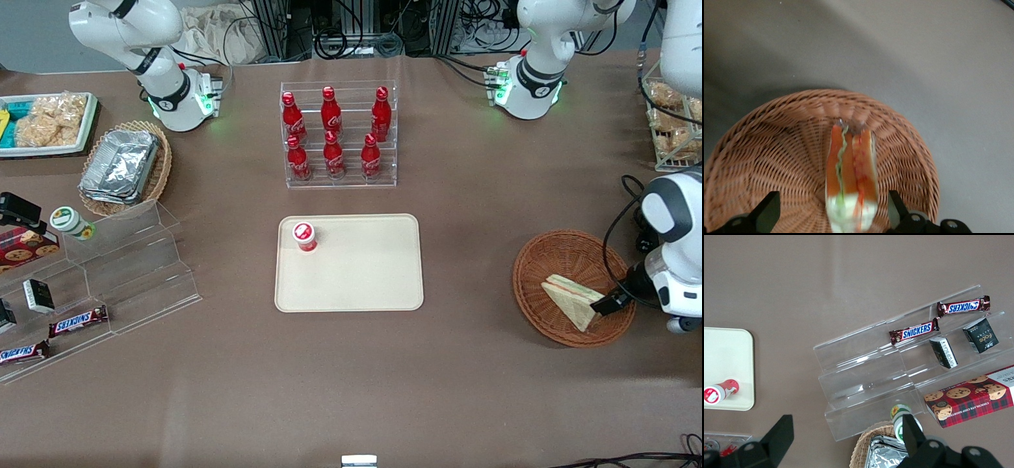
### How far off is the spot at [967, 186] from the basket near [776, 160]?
31 cm

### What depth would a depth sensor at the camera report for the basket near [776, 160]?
25 cm

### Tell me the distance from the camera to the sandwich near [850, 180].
19 cm

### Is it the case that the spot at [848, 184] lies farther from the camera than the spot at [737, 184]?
no

